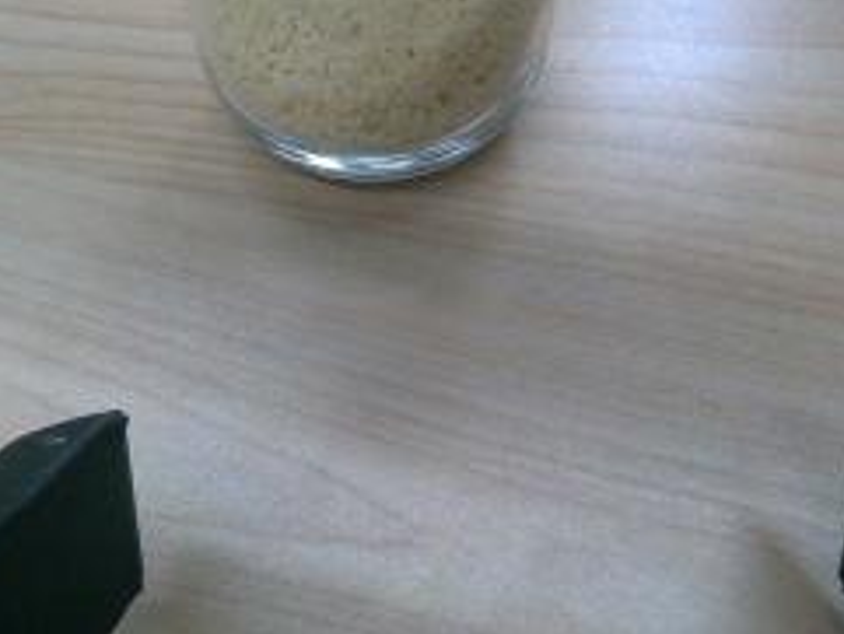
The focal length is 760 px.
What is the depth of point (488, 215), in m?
0.131
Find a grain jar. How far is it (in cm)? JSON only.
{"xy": [372, 64], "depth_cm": 10.9}
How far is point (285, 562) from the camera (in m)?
0.103
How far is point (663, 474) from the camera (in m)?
0.109
